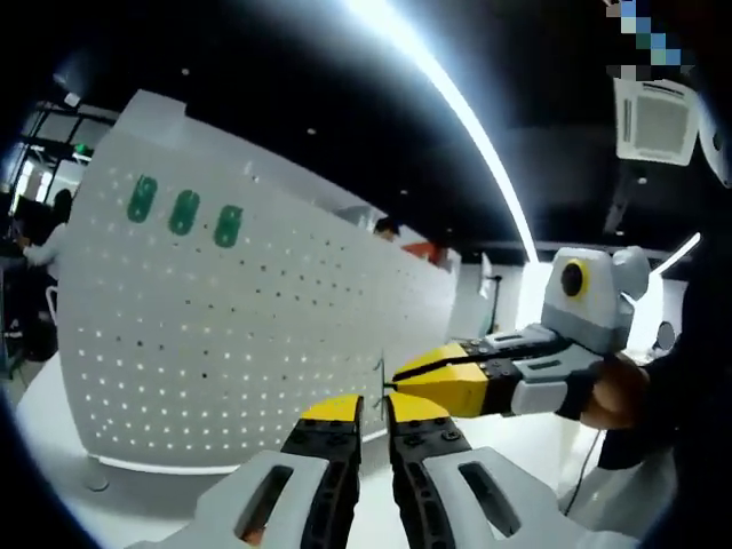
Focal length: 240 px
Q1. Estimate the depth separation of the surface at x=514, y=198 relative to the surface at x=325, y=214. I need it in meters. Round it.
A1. 2.2 metres

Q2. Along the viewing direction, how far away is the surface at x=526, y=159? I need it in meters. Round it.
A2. 2.1 metres

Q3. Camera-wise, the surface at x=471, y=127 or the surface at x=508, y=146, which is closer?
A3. the surface at x=471, y=127

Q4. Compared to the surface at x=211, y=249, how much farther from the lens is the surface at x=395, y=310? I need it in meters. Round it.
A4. 0.2 metres

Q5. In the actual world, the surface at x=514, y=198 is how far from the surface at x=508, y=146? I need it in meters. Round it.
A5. 0.7 metres

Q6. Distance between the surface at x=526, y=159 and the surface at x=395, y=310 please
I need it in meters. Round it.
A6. 2.9 metres

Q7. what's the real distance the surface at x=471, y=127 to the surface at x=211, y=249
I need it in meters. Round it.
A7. 2.1 metres

